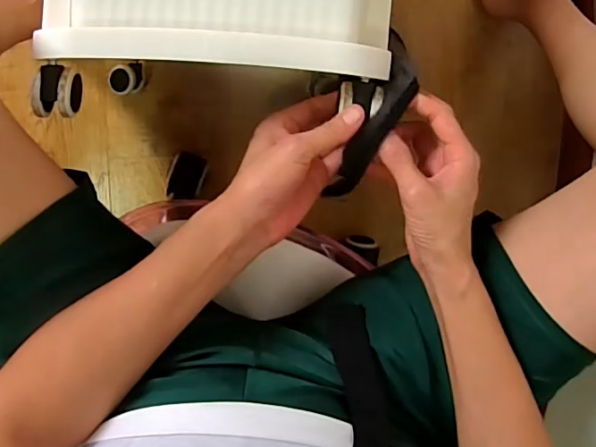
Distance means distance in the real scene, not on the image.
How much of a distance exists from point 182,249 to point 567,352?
1.010ft

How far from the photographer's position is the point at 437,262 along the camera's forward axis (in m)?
0.387

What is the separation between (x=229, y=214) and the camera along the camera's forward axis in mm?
383

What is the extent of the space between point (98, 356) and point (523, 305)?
0.315 metres

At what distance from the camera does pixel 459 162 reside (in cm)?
39.2

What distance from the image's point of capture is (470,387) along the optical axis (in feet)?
1.236

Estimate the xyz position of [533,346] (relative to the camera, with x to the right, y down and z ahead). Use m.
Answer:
(0.185, 0.094, 0.395)

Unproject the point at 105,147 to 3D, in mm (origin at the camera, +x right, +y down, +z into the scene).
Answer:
(-270, -109, 737)

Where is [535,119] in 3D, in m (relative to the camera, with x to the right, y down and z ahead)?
(0.358, -0.157, 0.763)

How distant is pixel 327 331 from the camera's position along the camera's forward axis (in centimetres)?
43.9

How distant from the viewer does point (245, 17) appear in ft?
1.226

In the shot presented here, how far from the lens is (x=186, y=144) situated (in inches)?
28.95

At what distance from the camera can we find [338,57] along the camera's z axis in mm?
380

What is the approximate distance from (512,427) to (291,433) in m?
0.165

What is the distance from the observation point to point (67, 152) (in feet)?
2.398

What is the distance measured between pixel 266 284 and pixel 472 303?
20.1 cm
